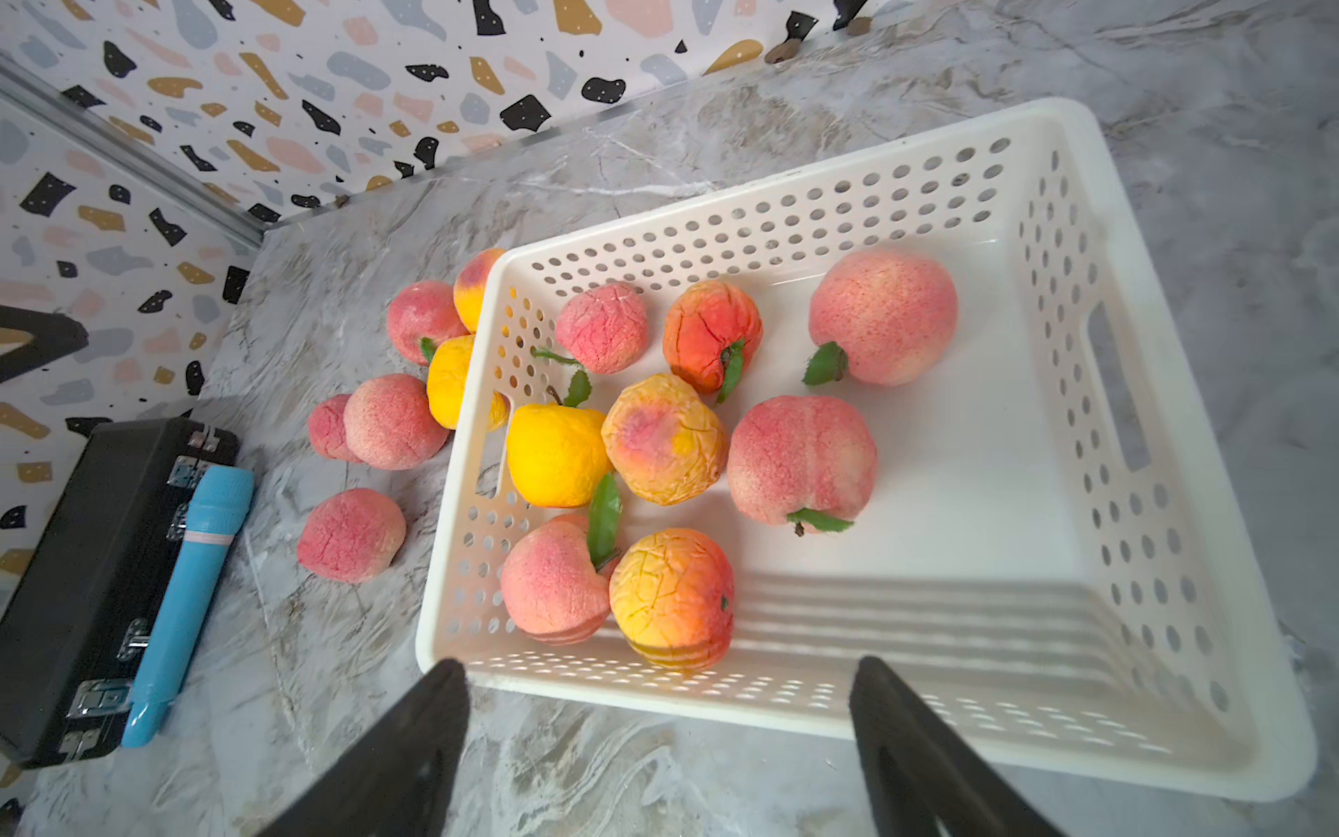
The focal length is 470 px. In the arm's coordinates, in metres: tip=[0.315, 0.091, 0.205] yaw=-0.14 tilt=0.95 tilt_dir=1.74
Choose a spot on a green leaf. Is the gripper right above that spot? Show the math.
Green leaf: at (607, 503)
Going straight down, the gripper lands at: (800, 659)
Offset right in the image ≈ -0.097 m
Offset up in the image ≈ 0.078 m
Image right, in the arm's axes = (cos(yaw), sin(yaw)) = (cos(-0.14), sin(-0.14)) = (0.990, -0.140)
Image up, in the arm's axes = (-sin(yaw), cos(yaw)) = (0.140, 0.990)
Move = offset right × image right + offset up × image up = -0.097 × (0.990, -0.140) + 0.078 × (0.140, 0.990) = (-0.085, 0.091) m
Target = tip + move = (0.315, 0.091) + (-0.085, 0.091) = (0.230, 0.182) m
Length of the move = √((-0.085)² + 0.091²) = 0.125 m
Lined up (within 0.02 m)? 0.125 ≥ 0.02, so no
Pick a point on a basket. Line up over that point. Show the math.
Basket: at (1043, 573)
Going straight down, the gripper lands at: (800, 659)
Offset right in the image ≈ 0.119 m
Offset up in the image ≈ 0.037 m
Image right, in the arm's axes = (cos(yaw), sin(yaw)) = (cos(-0.14), sin(-0.14)) = (0.990, -0.140)
Image up, in the arm's axes = (-sin(yaw), cos(yaw)) = (0.140, 0.990)
Move = offset right × image right + offset up × image up = 0.119 × (0.990, -0.140) + 0.037 × (0.140, 0.990) = (0.123, 0.020) m
Target = tip + move = (0.315, 0.091) + (0.123, 0.020) = (0.438, 0.111) m
Length of the move = √(0.123² + 0.020²) = 0.125 m
Lined up already (within 0.02 m)? 0.125 ≥ 0.02, so no
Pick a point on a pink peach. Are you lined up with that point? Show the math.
Pink peach: at (351, 538)
Going straight down, the gripper lands at: (800, 659)
Offset right in the image ≈ -0.303 m
Offset up in the image ≈ 0.070 m
Image right, in the arm's axes = (cos(yaw), sin(yaw)) = (cos(-0.14), sin(-0.14)) = (0.990, -0.140)
Image up, in the arm's axes = (-sin(yaw), cos(yaw)) = (0.140, 0.990)
Move = offset right × image right + offset up × image up = -0.303 × (0.990, -0.140) + 0.070 × (0.140, 0.990) = (-0.290, 0.112) m
Target = tip + move = (0.315, 0.091) + (-0.290, 0.112) = (0.025, 0.203) m
Length of the move = √((-0.290)² + 0.112²) = 0.311 m
Lined up (within 0.02 m)? 0.311 ≥ 0.02, so no
